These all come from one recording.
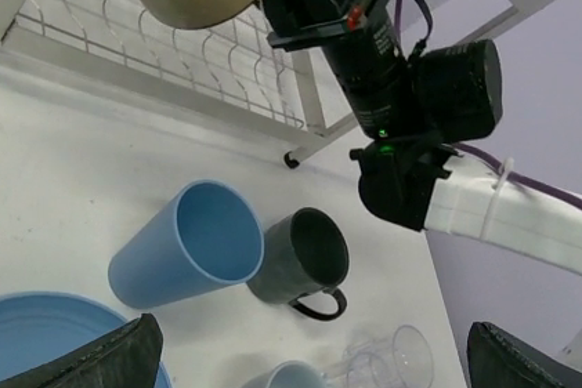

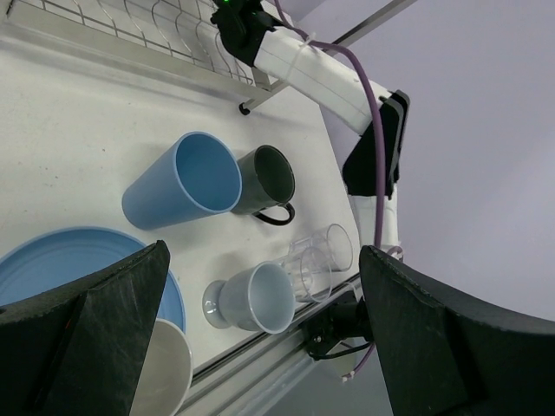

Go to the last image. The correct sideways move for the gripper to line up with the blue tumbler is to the left.
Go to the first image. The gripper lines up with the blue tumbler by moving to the left.
